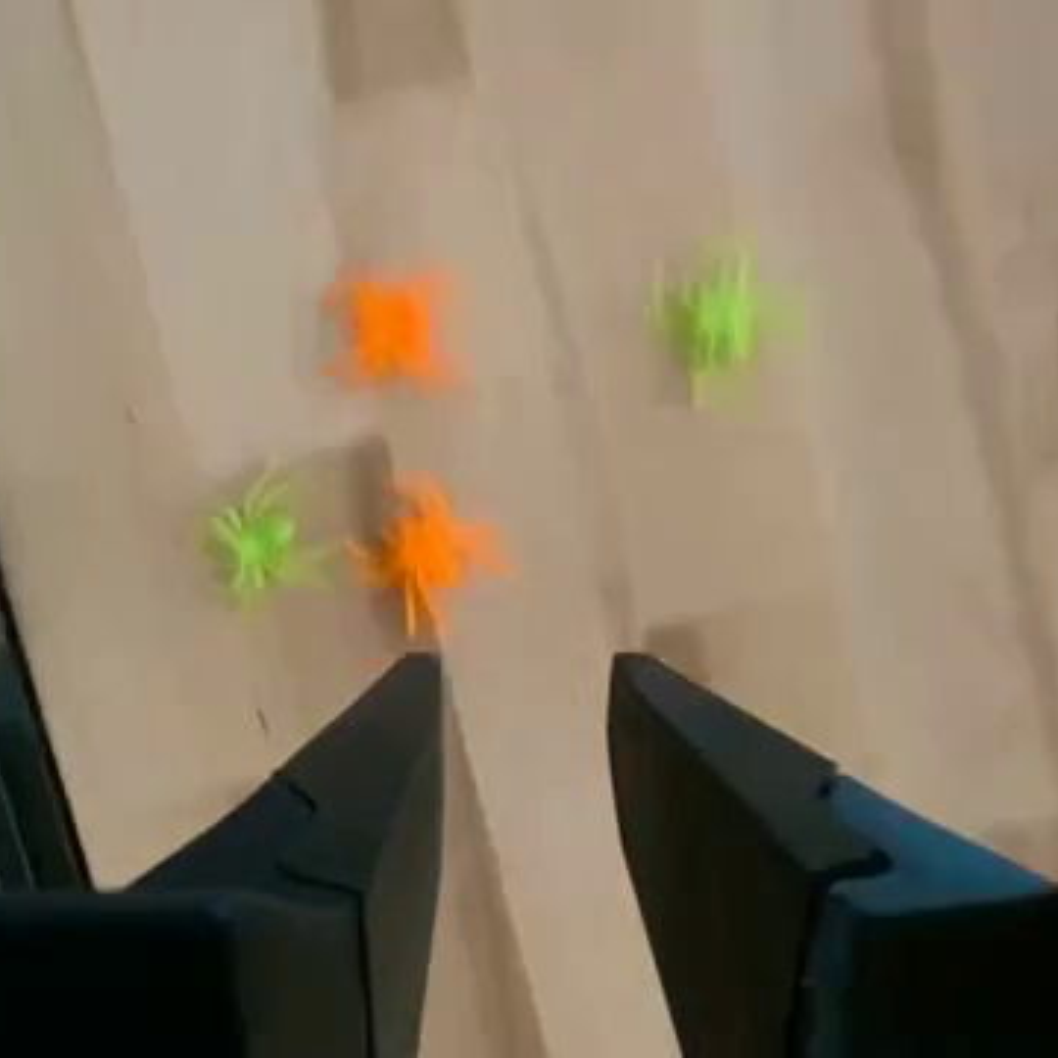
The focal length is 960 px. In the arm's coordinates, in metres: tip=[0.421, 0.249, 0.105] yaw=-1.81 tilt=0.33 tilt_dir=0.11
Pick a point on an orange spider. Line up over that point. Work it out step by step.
Orange spider: at (427, 551)
Spot straight below the gripper: (550, 588)
Gap right in the picture ≈ -0.028 m
Gap up in the picture ≈ 0.009 m
Picture right, in the arm's axes = (cos(yaw), sin(yaw)) = (cos(-1.81), sin(-1.81)) = (-0.237, -0.972)
Picture up, in the arm's axes = (-sin(yaw), cos(yaw)) = (0.972, -0.237)
Move = gap right * picture right + gap up * picture up = -0.028 * (-0.237, -0.972) + 0.009 * (0.972, -0.237) = (0.015, 0.025) m
Target = tip + move = (0.421, 0.249) + (0.015, 0.025) = (0.436, 0.274) m
Distance to move = sqrt(0.015^2 + 0.025^2) = 0.029 m
Already lined up (within 0.02 m)? 0.029 >= 0.02, so no
